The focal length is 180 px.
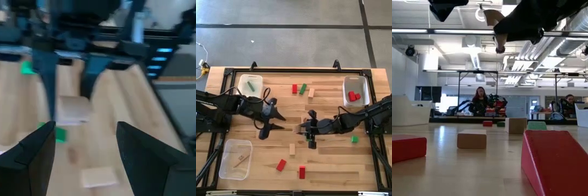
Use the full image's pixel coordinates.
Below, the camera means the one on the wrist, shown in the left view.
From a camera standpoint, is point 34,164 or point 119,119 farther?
point 119,119

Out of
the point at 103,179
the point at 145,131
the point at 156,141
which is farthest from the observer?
the point at 145,131

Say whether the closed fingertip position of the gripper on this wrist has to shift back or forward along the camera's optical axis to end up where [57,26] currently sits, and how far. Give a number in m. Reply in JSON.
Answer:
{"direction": "forward", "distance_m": 0.078}

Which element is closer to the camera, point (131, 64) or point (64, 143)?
point (131, 64)

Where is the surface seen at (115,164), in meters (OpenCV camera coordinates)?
(0.033, 0.131, 0.356)

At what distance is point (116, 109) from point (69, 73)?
16.4cm

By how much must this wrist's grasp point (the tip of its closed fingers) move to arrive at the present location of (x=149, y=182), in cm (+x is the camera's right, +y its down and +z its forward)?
(2.7, 1.5, -3.4)

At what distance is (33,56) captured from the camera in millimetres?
181

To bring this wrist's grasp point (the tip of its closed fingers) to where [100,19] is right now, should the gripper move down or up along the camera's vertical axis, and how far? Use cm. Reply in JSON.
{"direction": "up", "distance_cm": 9.9}

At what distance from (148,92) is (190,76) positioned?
1845 mm

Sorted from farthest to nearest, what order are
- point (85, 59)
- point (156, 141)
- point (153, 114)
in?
point (153, 114) → point (85, 59) → point (156, 141)

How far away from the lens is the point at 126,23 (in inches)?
24.43

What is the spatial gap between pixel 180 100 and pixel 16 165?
197.5 centimetres

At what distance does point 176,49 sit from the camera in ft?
2.470

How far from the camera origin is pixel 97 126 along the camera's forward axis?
15.85 inches

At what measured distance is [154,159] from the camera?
72 mm

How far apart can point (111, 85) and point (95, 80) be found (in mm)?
294

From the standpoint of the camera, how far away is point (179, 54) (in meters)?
2.420

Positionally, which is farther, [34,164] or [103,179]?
[103,179]

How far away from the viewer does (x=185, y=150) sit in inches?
16.41

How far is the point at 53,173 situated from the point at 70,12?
27.2 centimetres

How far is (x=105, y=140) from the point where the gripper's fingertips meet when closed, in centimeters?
28.4

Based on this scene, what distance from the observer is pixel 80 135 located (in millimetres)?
377

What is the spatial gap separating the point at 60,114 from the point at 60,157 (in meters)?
0.197

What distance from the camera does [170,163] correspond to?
0.065 metres

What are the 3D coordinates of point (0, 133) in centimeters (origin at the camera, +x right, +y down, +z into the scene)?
(-19.9, 7.2, 33.4)

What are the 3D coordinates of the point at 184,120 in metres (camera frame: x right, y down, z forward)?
(0.763, 0.202, 1.685)
